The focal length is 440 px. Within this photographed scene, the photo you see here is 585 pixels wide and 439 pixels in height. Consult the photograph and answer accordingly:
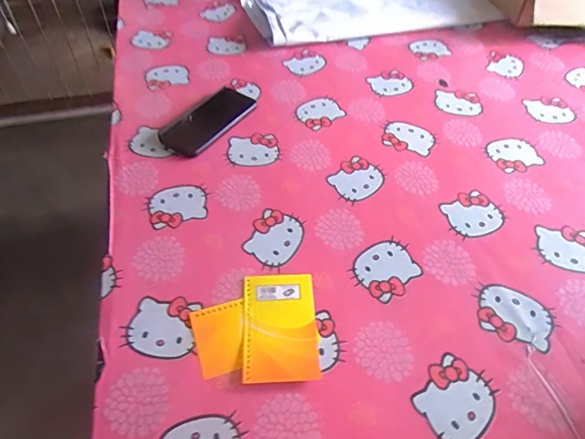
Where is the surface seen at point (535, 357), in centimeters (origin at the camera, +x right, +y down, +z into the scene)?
(26.4, 15.0, 47.5)

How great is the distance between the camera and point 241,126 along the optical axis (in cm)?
70.3

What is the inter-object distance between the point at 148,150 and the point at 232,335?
1.108ft

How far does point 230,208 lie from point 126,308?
18.9cm

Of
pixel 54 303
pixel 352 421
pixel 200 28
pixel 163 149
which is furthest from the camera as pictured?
pixel 54 303

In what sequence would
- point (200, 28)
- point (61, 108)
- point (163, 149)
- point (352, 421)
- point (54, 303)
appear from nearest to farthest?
point (352, 421) < point (163, 149) < point (200, 28) < point (61, 108) < point (54, 303)

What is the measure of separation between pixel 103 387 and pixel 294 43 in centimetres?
67.6

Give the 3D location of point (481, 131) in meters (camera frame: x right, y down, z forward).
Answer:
(0.309, -0.144, 0.717)

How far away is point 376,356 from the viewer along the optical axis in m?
0.473

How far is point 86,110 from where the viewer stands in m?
1.334

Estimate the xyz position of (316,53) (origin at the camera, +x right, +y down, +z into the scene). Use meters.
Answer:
(0.046, -0.324, 0.854)

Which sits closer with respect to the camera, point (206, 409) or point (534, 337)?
point (206, 409)

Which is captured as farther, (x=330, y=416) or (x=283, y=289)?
(x=283, y=289)

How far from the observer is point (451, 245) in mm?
570

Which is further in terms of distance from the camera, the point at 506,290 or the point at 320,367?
the point at 506,290

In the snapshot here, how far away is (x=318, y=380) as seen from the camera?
45.4 cm

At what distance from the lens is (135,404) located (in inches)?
17.15

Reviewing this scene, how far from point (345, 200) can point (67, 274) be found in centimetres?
142.9

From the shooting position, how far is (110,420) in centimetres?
42.5

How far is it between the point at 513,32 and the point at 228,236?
772 millimetres

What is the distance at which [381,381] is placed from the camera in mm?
458

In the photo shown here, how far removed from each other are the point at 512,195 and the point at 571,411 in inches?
11.66

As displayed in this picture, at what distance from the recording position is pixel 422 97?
773 millimetres
